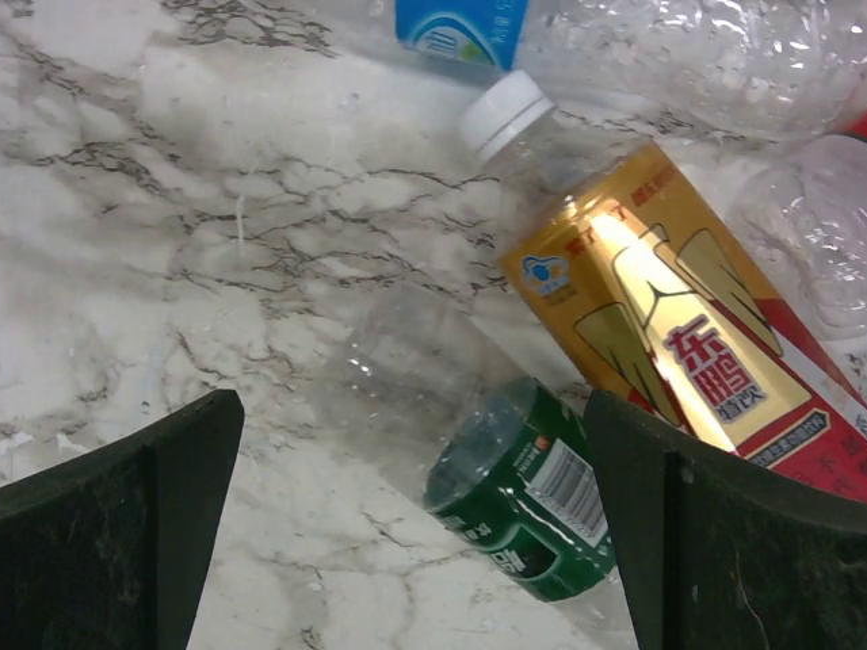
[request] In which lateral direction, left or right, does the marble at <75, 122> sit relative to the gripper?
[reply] left
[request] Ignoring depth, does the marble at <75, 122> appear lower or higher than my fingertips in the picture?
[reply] higher
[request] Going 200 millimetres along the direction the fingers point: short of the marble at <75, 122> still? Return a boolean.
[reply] false
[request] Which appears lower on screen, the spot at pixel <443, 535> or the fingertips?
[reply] the spot at pixel <443, 535>
